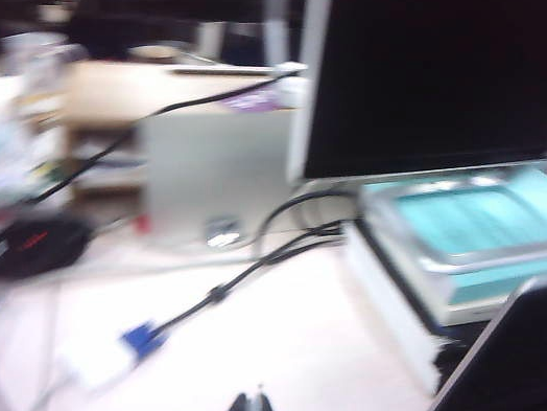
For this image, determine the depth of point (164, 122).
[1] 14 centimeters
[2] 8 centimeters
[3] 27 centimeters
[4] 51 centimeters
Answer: [4]
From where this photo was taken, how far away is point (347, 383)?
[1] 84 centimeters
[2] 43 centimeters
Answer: [2]
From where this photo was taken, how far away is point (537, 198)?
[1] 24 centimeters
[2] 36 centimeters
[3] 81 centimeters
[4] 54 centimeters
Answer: [4]
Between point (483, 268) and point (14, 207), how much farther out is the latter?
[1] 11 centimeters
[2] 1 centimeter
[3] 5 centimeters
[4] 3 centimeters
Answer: [1]
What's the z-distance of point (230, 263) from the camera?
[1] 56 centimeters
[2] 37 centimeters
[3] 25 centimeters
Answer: [1]
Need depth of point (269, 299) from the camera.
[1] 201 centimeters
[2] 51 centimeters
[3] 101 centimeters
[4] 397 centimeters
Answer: [2]
